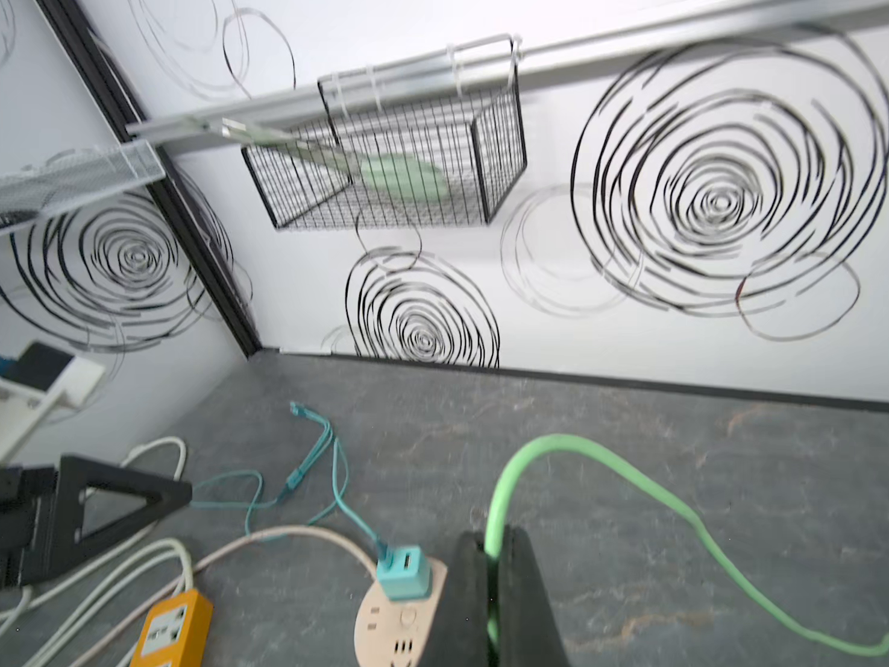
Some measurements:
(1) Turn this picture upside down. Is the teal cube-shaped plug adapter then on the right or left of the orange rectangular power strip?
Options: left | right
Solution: left
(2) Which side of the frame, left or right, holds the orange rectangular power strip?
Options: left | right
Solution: left
